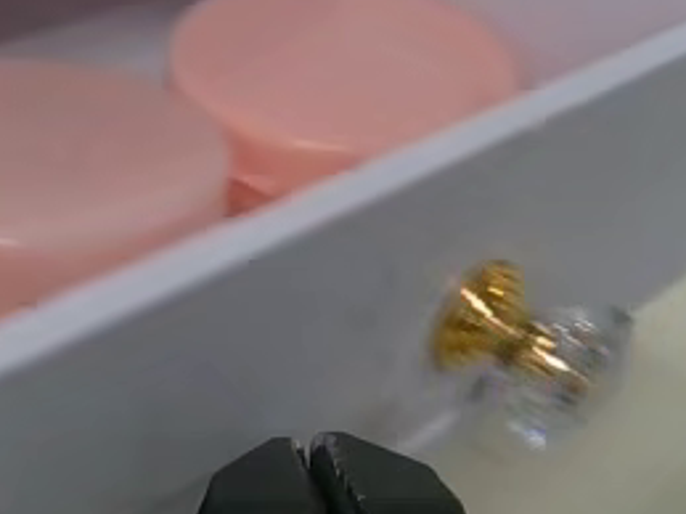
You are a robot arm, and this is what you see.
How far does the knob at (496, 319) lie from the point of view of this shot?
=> Roughly 0.115 m.
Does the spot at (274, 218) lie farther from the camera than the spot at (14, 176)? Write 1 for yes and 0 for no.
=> 0
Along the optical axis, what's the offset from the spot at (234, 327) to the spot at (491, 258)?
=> Roughly 0.031 m.
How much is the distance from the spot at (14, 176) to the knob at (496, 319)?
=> Roughly 0.057 m.
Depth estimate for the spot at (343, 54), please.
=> Roughly 0.161 m.
